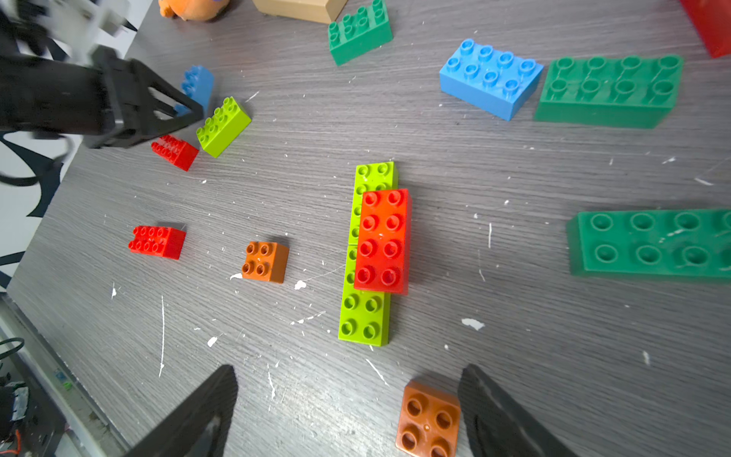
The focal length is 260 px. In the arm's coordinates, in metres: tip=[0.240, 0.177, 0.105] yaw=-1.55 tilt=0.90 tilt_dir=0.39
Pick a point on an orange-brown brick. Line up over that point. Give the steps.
Orange-brown brick: at (430, 408)
Where the gripper would land: (410, 357)
Offset right in the image: about 0.014 m
Offset up in the image: about -0.023 m
Image right, in the arm's axes = (cos(yaw), sin(yaw)) = (cos(-1.55), sin(-1.55)) = (0.021, -1.000)
Image up, in the arm's axes = (-sin(yaw), cos(yaw)) = (1.000, 0.021)
Move = offset right * image right + offset up * image up = 0.014 * (0.021, -1.000) + (-0.023) * (1.000, 0.021) = (-0.023, -0.014) m
Target = tip + move = (0.240, 0.177) + (-0.023, -0.014) = (0.217, 0.163) m
Distance to move = sqrt((-0.023)^2 + (-0.014)^2) = 0.027 m
Lined up before moving (within 0.02 m)? 0.027 >= 0.02, so no
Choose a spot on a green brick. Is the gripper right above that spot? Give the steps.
Green brick: at (597, 91)
Where the gripper would land: (410, 357)
Offset right in the image: about 0.129 m
Offset up in the image: about 0.142 m
Image right, in the arm's axes = (cos(yaw), sin(yaw)) = (cos(-1.55), sin(-1.55)) = (0.021, -1.000)
Image up, in the arm's axes = (-sin(yaw), cos(yaw)) = (1.000, 0.021)
Move = offset right * image right + offset up * image up = 0.129 * (0.021, -1.000) + 0.142 * (1.000, 0.021) = (0.145, -0.126) m
Target = tip + move = (0.240, 0.177) + (0.145, -0.126) = (0.385, 0.051) m
Distance to move = sqrt(0.145^2 + (-0.126)^2) = 0.192 m
Lined up (within 0.02 m)? 0.192 >= 0.02, so no
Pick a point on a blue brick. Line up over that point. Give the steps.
Blue brick: at (486, 77)
Where the gripper would land: (410, 357)
Offset right in the image: about 0.074 m
Offset up in the image: about 0.177 m
Image right, in the arm's axes = (cos(yaw), sin(yaw)) = (cos(-1.55), sin(-1.55)) = (0.021, -1.000)
Image up, in the arm's axes = (-sin(yaw), cos(yaw)) = (1.000, 0.021)
Move = offset right * image right + offset up * image up = 0.074 * (0.021, -1.000) + 0.177 * (1.000, 0.021) = (0.179, -0.070) m
Target = tip + move = (0.240, 0.177) + (0.179, -0.070) = (0.419, 0.107) m
Distance to move = sqrt(0.179^2 + (-0.070)^2) = 0.192 m
Lined up before moving (within 0.02 m)? 0.192 >= 0.02, so no
